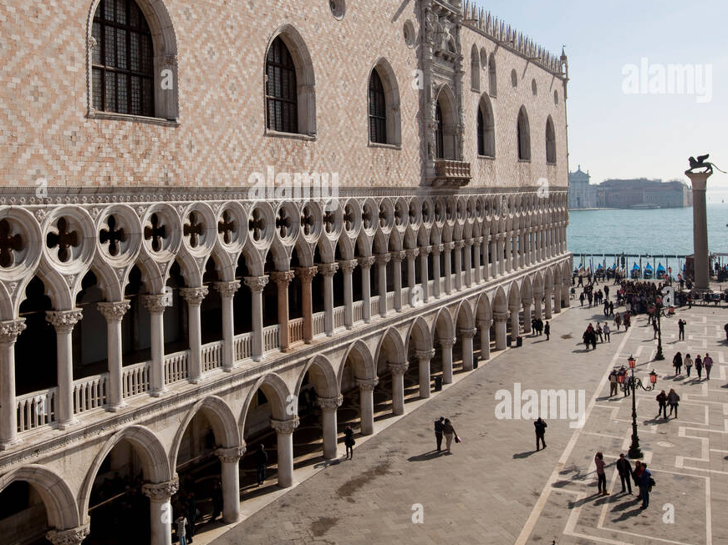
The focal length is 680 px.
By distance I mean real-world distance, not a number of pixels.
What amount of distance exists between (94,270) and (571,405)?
1822cm

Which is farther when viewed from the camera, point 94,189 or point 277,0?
point 277,0

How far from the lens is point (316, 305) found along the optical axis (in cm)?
2173

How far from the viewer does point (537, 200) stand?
132 ft

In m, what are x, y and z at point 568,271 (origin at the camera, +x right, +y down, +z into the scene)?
(13.53, -0.14, 46.87)

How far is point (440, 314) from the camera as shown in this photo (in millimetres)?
26535

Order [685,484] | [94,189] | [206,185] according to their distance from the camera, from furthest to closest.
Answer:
[685,484] > [206,185] > [94,189]

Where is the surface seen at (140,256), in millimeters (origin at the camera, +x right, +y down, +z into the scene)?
(-4233, -297, 12485)

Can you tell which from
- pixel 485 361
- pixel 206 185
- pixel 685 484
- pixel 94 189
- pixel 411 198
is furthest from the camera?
pixel 485 361

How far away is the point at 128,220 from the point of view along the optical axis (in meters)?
12.2

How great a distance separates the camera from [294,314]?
21662mm

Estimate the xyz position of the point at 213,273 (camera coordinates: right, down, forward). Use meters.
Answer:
(-3.87, 0.02, 17.12)

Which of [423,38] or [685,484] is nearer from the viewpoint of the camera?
[685,484]

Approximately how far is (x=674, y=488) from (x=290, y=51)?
1463 cm

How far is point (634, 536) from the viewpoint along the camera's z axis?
1517 cm

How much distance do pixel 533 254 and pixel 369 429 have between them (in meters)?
20.9

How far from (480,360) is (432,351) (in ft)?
20.7

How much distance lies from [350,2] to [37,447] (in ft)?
50.1

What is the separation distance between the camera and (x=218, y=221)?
14555 millimetres

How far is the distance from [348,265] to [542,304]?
949 inches

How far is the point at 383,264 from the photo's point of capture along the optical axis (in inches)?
870

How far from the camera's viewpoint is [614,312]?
44.5 meters

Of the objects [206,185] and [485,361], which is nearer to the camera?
[206,185]
